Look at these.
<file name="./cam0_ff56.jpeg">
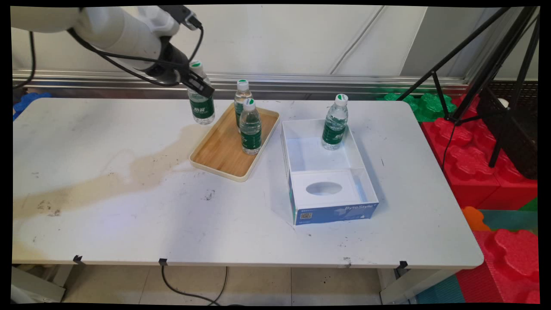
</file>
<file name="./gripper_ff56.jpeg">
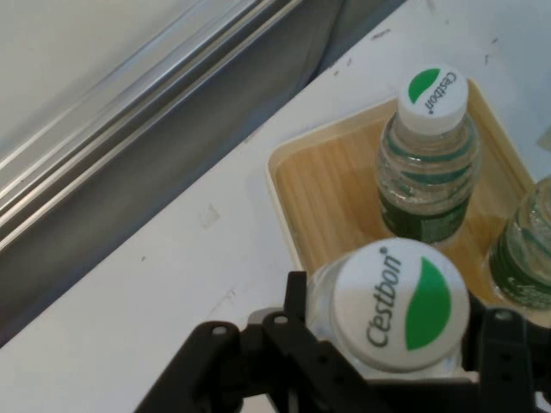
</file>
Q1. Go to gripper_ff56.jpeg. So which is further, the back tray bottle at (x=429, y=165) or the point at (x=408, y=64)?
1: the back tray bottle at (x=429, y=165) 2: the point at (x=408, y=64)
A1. 2

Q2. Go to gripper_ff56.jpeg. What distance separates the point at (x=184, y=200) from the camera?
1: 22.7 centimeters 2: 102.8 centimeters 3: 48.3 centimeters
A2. 3

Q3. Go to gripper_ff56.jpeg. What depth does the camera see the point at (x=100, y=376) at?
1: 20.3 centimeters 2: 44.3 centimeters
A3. 2

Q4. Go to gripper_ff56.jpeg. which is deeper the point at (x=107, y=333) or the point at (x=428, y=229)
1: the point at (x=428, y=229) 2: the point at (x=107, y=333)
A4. 2

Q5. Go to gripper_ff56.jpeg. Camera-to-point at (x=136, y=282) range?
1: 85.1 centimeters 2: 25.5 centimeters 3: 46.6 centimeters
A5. 3

